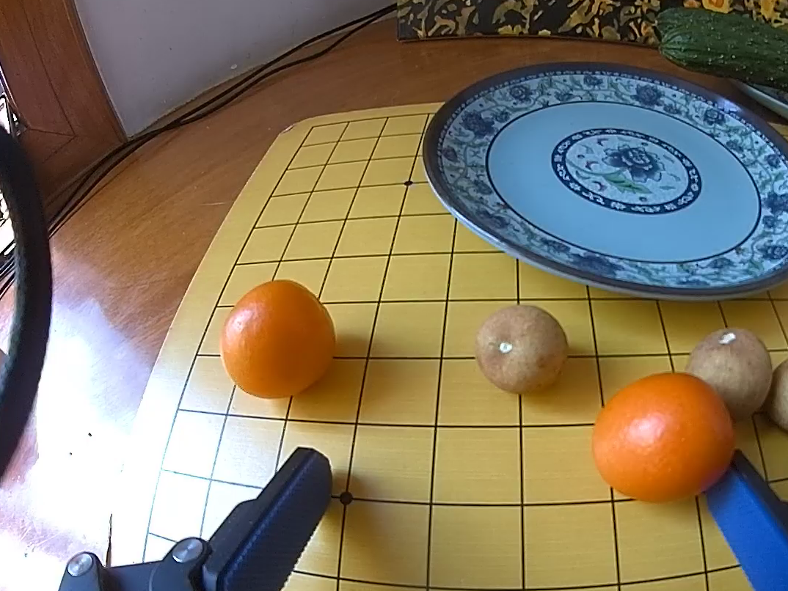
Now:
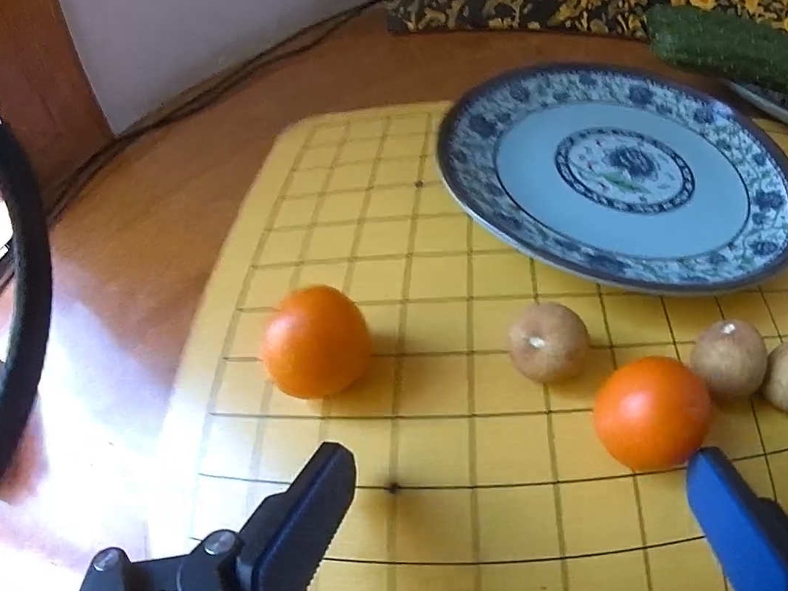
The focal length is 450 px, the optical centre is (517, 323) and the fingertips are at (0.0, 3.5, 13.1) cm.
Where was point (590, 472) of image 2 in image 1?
[560, 495]
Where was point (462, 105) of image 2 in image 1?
[458, 103]
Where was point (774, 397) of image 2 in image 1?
[780, 417]
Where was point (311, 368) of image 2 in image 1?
[267, 365]
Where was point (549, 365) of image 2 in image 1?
[519, 373]
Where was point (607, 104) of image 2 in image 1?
[611, 104]
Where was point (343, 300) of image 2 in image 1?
[307, 297]
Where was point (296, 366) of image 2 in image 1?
[252, 362]
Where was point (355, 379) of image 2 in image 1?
[316, 380]
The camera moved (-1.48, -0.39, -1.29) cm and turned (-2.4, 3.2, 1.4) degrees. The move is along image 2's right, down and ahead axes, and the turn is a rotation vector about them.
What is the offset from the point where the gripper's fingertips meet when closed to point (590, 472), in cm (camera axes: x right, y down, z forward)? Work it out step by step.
Same point in image 1: (560, 495)
Lens distortion: small
With the camera's turn undone = (560, 495) rotated by (2.4, -3.2, -1.4) degrees = (538, 472)
Shift in x = 538 − 590 = -52 px
Pixels from centre = 538 − 517 = 21 px
Depth = (focal length × move right − pixels from centre × move ahead) / shift = (450 × (-1.48) − 21 × (-1.29)) / (-52) = (-666 − (-27.09)) / (-52) = -638.91 / (-52) = 12.3 cm
Right of the camera ≈ 2.1 cm
Down from the camera ≈ 4.3 cm
From the fingertips = (right, down, depth) − fingertips = (2.1, 4.3, 12.3) − (0.0, 3.5, 13.1) = (2.1, 0.8, -0.8) cm
Between the fingers? maybe
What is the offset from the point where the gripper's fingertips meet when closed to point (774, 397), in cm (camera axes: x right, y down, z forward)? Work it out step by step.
Same point in image 1: (780, 417)
Lens distortion: too large to triangulate
Estimated depth ≈ 12.7 cm
Right of the camera ≈ 8.3 cm
Down from the camera ≈ 2.4 cm
From the fingertips = (right, down, depth) − fingertips = (8.3, 2.4, 12.7) − (0.0, 3.5, 13.1) = (8.3, -1.1, -0.4) cm
Between the fingers? no
